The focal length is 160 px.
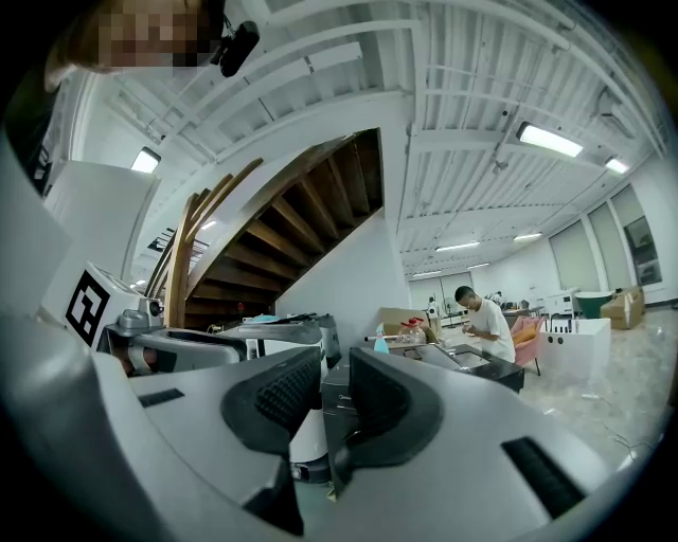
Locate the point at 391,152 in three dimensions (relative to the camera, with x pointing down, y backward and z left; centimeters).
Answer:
(-106.1, -121.8, -47.4)

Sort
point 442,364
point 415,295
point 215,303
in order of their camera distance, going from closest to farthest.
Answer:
point 442,364, point 215,303, point 415,295

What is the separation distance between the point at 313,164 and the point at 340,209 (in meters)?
0.806

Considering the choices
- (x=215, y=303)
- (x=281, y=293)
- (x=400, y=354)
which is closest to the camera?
(x=400, y=354)

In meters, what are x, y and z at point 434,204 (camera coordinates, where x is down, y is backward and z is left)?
(-1.144, -2.458, -1.699)

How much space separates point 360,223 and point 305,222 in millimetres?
892

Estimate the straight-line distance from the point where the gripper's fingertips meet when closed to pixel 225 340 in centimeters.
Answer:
16.6

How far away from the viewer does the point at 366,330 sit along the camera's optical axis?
2033 mm

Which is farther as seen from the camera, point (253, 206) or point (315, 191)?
point (315, 191)

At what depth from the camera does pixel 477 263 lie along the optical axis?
4.562 metres

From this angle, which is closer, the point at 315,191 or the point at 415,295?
the point at 315,191

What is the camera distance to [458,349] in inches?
55.99

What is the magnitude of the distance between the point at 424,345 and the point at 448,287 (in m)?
5.854

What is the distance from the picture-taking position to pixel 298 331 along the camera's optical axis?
2.967ft

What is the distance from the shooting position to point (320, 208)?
1544 millimetres

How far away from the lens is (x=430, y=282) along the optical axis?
591.8 centimetres

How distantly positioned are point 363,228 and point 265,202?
1.572 meters

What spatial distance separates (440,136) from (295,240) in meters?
1.917

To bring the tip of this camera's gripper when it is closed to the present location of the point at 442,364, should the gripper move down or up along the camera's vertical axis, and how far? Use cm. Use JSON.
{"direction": "down", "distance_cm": 38.2}

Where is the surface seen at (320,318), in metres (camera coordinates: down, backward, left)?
(0.539, -1.677, 0.208)

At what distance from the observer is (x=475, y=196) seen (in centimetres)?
215.8

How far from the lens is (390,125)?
95.1 centimetres

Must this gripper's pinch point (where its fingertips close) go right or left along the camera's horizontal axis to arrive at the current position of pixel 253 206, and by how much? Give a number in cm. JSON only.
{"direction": "left", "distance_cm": 65.7}

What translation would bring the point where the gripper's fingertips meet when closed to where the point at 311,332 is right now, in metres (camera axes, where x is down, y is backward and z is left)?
(0.366, -0.874, 0.173)

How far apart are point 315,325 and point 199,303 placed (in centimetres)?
139.1

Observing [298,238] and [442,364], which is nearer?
[442,364]

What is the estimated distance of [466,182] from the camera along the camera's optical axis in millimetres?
1844
